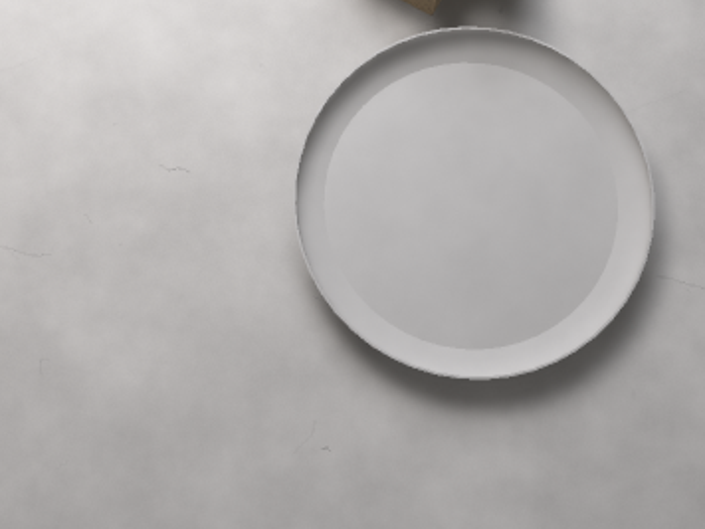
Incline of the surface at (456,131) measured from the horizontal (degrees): 0
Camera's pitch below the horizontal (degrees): 80
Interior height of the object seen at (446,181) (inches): 0.5
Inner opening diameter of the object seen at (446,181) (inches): 8.2
